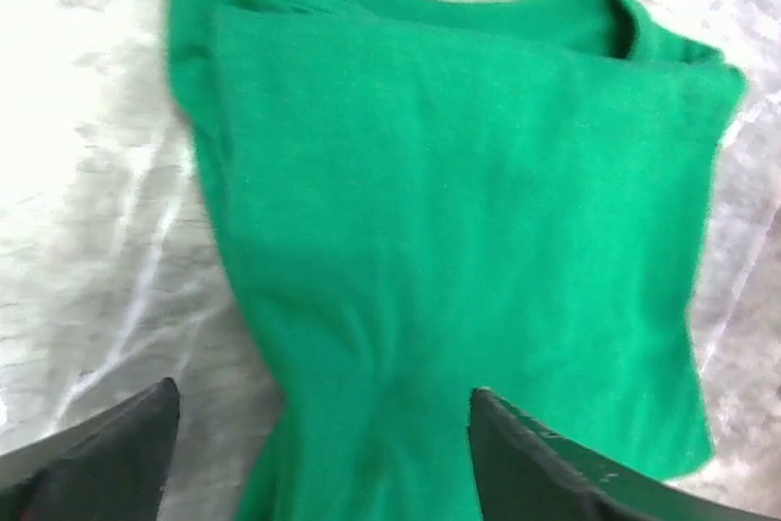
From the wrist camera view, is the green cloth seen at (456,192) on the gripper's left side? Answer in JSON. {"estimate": false}
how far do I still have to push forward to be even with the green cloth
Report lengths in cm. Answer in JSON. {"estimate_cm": 7.4}
